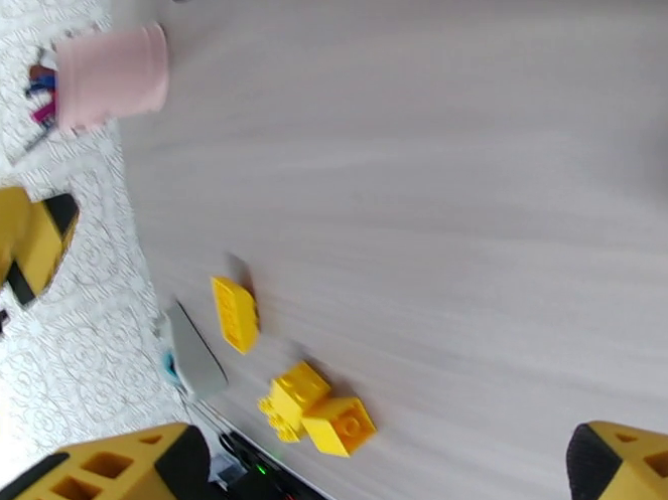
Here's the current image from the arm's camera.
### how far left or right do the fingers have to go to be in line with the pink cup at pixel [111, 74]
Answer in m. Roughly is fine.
Left by 0.25 meters

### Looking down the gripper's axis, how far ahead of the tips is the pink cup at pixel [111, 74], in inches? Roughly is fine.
10 inches

